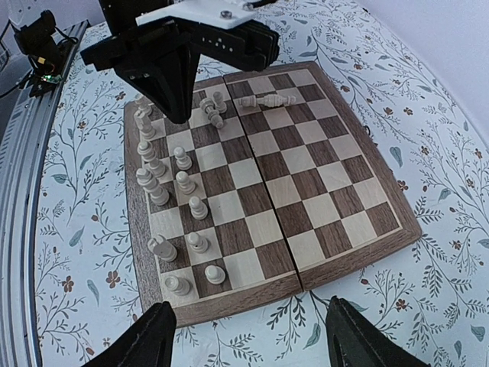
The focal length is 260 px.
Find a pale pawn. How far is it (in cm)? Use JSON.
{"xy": [184, 162], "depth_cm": 26.3}
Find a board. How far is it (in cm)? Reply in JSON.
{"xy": [306, 202], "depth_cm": 24.8}
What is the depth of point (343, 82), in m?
0.368
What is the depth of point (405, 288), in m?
0.225
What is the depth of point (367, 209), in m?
0.243
